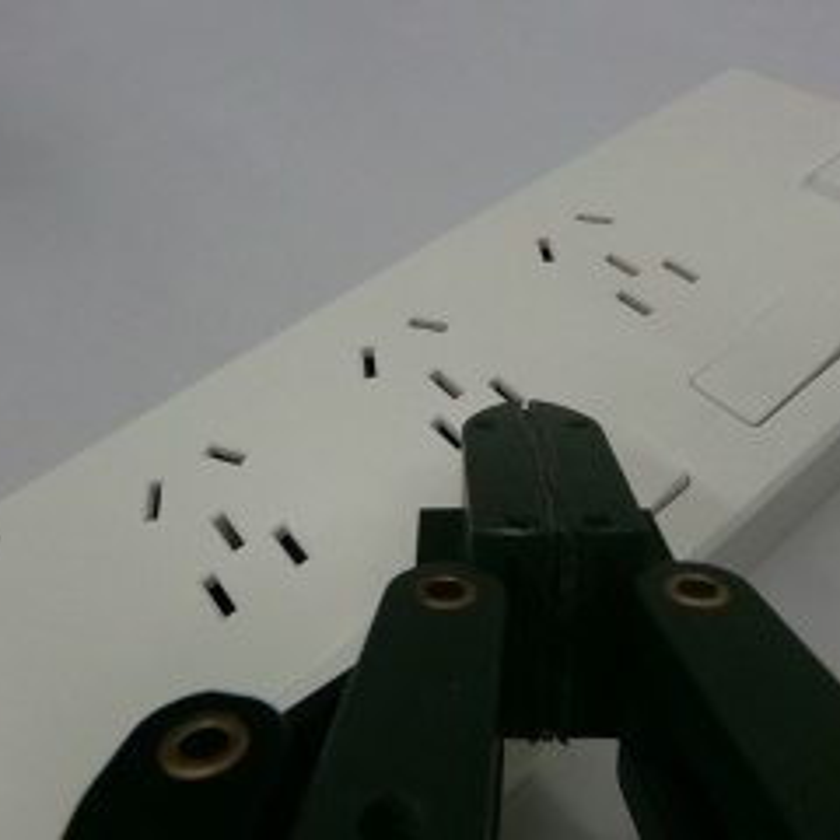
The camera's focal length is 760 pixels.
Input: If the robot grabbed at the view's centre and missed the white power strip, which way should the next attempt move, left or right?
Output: Right.
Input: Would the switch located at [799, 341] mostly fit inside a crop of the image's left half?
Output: No.
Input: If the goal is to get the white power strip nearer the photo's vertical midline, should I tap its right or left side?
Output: Right.
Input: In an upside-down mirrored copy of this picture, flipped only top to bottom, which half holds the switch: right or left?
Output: Right.
